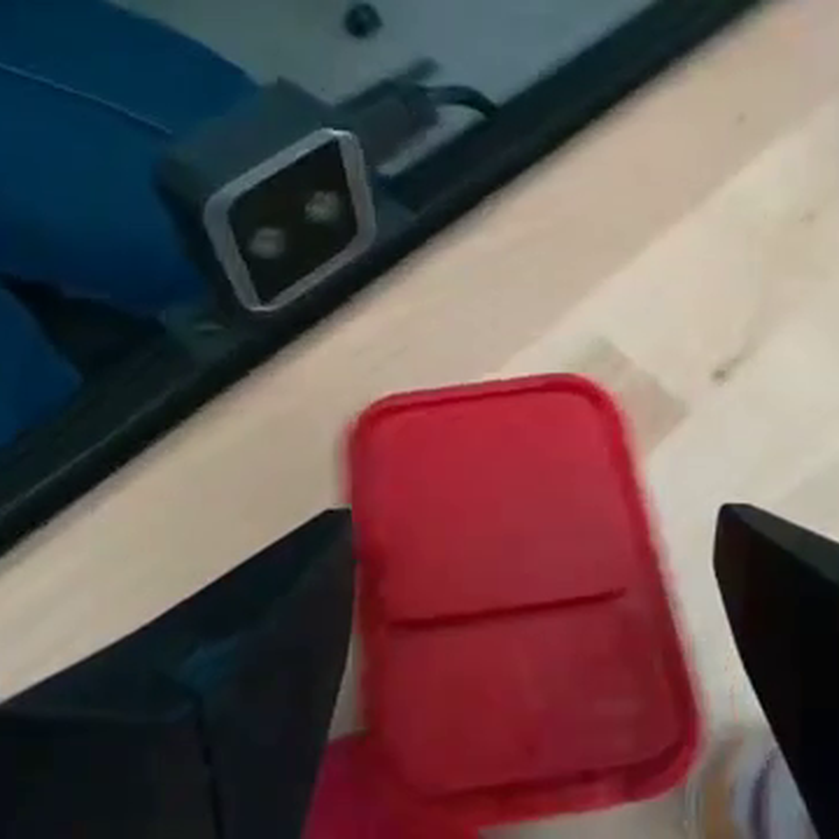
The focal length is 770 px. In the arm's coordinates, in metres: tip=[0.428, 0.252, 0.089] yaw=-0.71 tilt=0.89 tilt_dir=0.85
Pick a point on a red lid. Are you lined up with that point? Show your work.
Red lid: pixel (511, 581)
Spot straight below the gripper: (534, 552)
Gap right in the image: about -0.004 m
Gap up in the image: about -0.003 m
Image right, in the arm's axes = (cos(yaw), sin(yaw)) = (cos(-0.71), sin(-0.71)) = (0.758, -0.652)
Image up, in the arm's axes = (-sin(yaw), cos(yaw)) = (0.652, 0.758)
Move = gap right * image right + gap up * image up = -0.004 * (0.758, -0.652) + (-0.003) * (0.652, 0.758) = (-0.005, 0.000) m
Target = tip + move = (0.428, 0.252) + (-0.005, 0.000) = (0.423, 0.252) m
Length of the move = sqrt((-0.005)^2 + 0.000^2) = 0.005 m
Lined up (within 0.02 m)? 0.005 < 0.02, so yes
